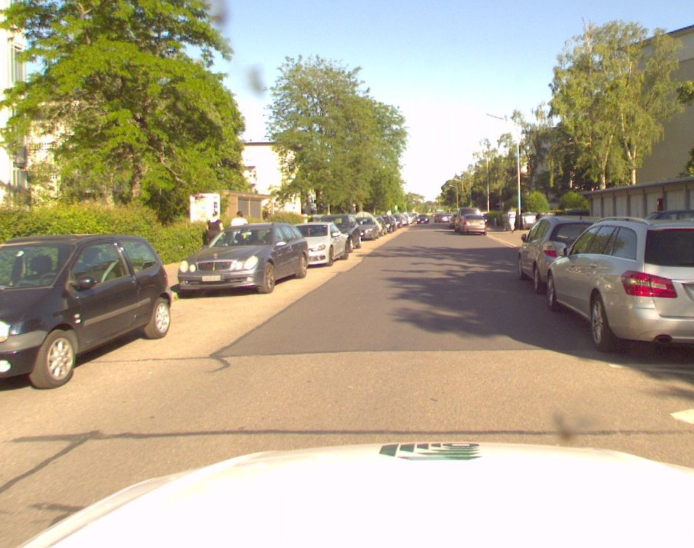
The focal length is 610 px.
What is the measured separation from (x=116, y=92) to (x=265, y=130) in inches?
1728

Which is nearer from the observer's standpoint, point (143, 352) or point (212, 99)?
point (143, 352)

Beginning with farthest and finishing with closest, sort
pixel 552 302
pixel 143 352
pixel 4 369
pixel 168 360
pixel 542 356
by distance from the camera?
pixel 552 302
pixel 143 352
pixel 168 360
pixel 542 356
pixel 4 369

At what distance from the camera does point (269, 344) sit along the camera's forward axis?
301 inches

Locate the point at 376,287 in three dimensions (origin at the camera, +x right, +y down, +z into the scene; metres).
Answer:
(0.68, 0.25, 13.11)

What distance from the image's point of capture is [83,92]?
24.9 metres

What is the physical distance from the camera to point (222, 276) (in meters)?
12.5

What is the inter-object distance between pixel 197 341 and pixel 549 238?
6.61 metres

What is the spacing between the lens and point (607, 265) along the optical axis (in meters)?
6.58

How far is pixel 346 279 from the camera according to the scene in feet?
49.1

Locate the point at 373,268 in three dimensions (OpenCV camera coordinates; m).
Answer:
(0.81, -0.16, 17.34)

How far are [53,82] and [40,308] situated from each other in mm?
19331

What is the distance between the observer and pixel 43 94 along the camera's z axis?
71.8 ft

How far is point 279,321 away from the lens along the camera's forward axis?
9.20 m

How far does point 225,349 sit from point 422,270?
31.2 ft

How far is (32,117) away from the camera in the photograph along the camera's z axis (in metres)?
22.6

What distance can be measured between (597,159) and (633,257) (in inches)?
1779

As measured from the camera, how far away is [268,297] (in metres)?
12.2

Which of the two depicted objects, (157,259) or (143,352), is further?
(157,259)

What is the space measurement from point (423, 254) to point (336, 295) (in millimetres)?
11256

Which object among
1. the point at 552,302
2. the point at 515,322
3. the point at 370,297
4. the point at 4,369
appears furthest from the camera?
the point at 370,297

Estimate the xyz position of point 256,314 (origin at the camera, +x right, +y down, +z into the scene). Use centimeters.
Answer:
(-141, 61, 1014)
